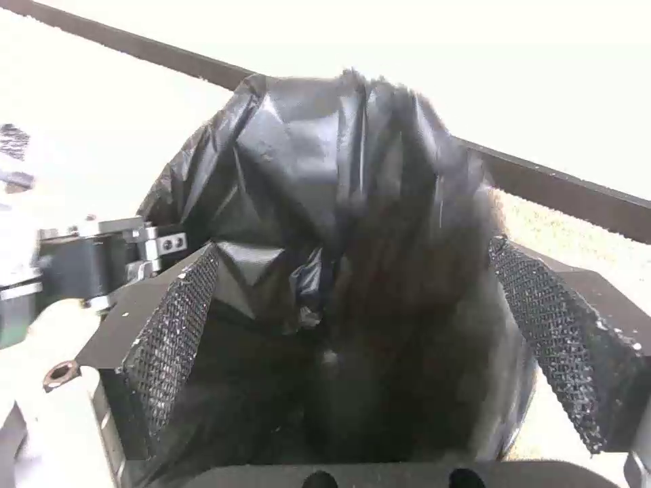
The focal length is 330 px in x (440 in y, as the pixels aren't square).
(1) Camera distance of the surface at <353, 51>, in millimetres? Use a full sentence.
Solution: The surface at <353, 51> appears at a camera distance of 533 mm.
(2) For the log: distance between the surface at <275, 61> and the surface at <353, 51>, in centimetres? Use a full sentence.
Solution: The vector from the surface at <275, 61> to the surface at <353, 51> has a length of 17.1 cm.
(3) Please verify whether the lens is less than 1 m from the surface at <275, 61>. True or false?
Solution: True
